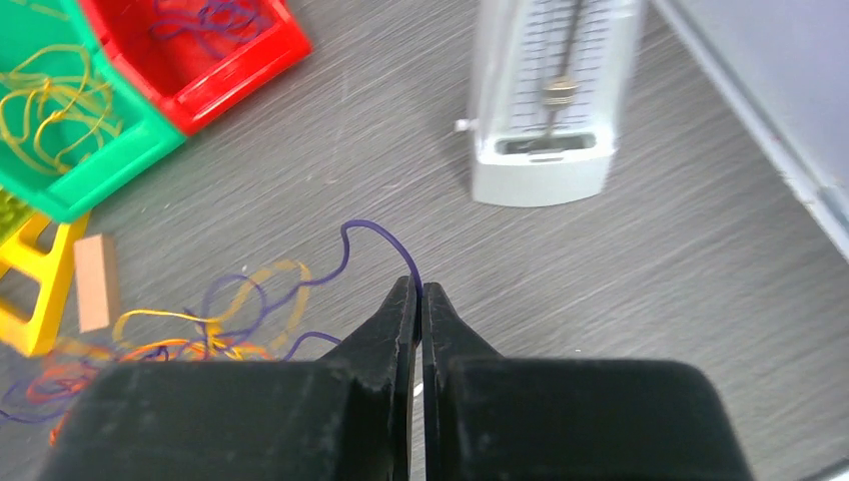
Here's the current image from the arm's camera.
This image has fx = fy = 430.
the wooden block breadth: 3.1cm.
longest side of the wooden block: 7.5cm.
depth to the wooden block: 34.0cm.
